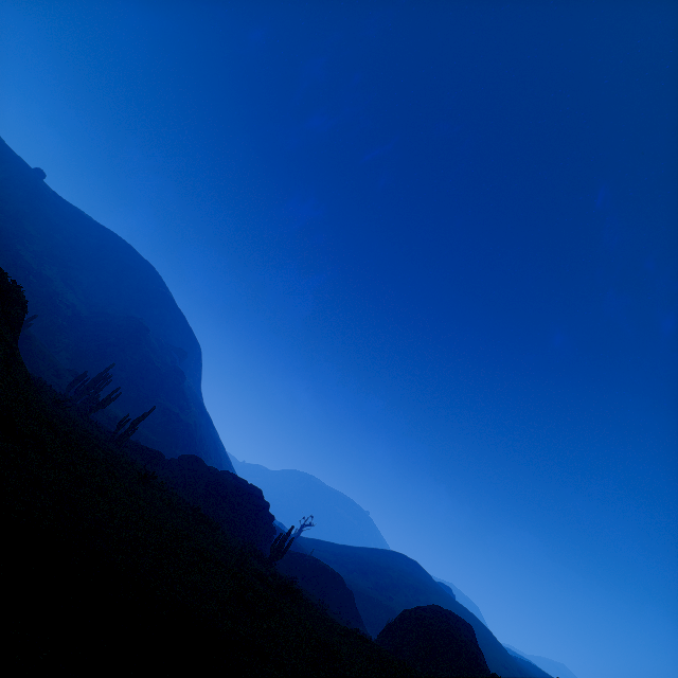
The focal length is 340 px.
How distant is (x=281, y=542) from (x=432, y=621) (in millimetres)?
10636

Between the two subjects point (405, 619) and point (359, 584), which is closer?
point (405, 619)

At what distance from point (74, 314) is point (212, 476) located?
184 ft

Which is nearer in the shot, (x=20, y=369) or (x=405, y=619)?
(x=20, y=369)

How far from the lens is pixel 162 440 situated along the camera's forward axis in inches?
2489

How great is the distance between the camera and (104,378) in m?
37.4

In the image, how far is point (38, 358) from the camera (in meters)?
43.4

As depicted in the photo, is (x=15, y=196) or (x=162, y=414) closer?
(x=162, y=414)

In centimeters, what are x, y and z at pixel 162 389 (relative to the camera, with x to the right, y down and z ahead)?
(-3925, 1120, 7544)

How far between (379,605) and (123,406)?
59272 mm

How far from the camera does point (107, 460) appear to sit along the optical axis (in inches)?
493

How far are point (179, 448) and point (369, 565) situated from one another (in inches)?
1944

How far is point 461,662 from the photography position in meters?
17.3

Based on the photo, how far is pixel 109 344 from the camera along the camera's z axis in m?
70.4

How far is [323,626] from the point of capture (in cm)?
1050

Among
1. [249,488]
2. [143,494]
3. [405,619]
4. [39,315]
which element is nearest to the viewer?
[143,494]

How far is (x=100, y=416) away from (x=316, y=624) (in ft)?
158

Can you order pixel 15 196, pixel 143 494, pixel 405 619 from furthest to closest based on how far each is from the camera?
pixel 15 196 > pixel 405 619 > pixel 143 494

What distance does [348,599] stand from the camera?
4169cm

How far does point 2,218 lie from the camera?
229 ft

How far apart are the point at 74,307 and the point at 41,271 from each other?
8872 millimetres

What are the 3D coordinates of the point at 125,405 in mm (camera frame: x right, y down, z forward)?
(-39808, 12347, 63219)

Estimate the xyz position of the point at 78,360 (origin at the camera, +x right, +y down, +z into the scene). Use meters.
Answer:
(-46.65, 3.90, 60.81)
